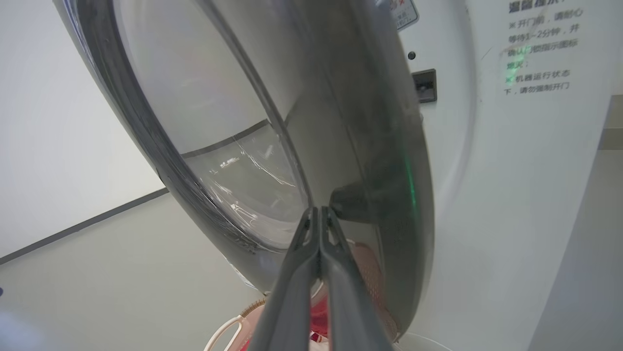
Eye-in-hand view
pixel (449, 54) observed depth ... 13.7 centimeters.
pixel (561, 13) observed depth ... 9.5 centimeters.
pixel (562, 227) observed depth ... 13.9 centimeters.
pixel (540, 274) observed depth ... 16.2 centimeters.
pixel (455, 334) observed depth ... 24.6 centimeters.
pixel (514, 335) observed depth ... 20.6 centimeters.
